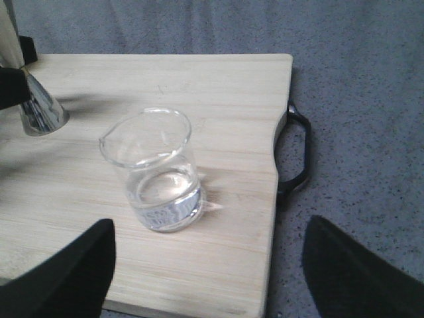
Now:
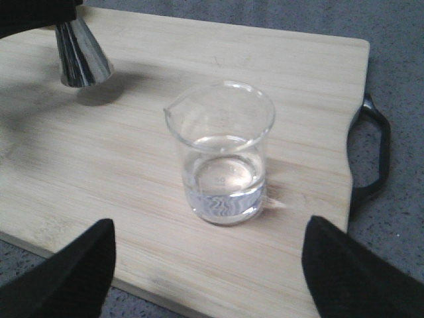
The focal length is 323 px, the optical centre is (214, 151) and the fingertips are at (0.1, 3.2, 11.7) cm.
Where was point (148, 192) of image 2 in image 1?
[101, 214]
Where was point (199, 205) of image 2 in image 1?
[145, 218]
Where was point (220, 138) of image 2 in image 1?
[153, 157]
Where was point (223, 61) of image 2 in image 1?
[166, 88]
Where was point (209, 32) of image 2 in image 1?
[151, 63]
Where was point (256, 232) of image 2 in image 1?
[197, 232]
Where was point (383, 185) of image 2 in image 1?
[308, 176]
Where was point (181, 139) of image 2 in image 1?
[117, 164]
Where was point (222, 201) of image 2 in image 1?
[164, 210]
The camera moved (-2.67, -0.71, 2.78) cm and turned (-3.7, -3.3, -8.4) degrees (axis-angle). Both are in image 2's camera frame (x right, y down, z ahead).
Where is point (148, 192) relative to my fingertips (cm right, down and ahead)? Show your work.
Match in image 1: (101, 214)
Lens distortion: small
With the camera's turn undone = (101, 214) rotated by (3.7, 3.3, 8.4) degrees = (116, 176)
Shift in x = 116 − 148 = -32 px
Pixels from centre = 116 − 214 = -98 px
Depth = (focal length × move right − pixels from centre × move ahead) / shift = (323 × (-2.67) − (-98) × 2.78) / (-32) = (-862.41 − (-272.44)) / (-32) = -589.97 / (-32) = 18.4 cm
Right of the camera = (x − centre x) × depth / focal length = (148 − 214) × 18.4 / 323 = -3.8 cm
Down from the camera = (y − centre y) × depth / focal length = (192 − 151) × 18.4 / 323 = 2.3 cm
Offset = (right, down, depth) − fingertips = (-3.8, 2.3, 18.4) − (0.1, 3.2, 11.7) = (-3.9, -0.9, 6.7) cm
Between the fingers? no
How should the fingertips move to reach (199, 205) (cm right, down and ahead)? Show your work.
Match in image 1: (145, 218)
Lens distortion: small
With the camera's turn undone = (145, 218) rotated by (3.7, 3.3, 8.4) degrees = (157, 187)
Shift in x = 157 − 199 = -42 px
Pixels from centre = 157 − 214 = -57 px
Depth = (focal length × move right − pixels from centre × move ahead) / shift = (323 × (-2.67) − (-57) × 2.78) / (-42) = (-862.41 − (-158.46)) / (-42) = -703.95 / (-42) = 16.8 cm
Right of the camera = (x − centre x) × depth / focal length = (199 − 214) × 16.8 / 323 = -0.8 cm
Down from the camera = (y − centre y) × depth / focal length = (205 − 151) × 16.8 / 323 = 2.8 cm
Offset = (right, down, depth) − fingertips = (-0.8, 2.8, 16.8) − (0.1, 3.2, 11.7) = (-0.9, -0.4, 5.1) cm
Between the fingers? no
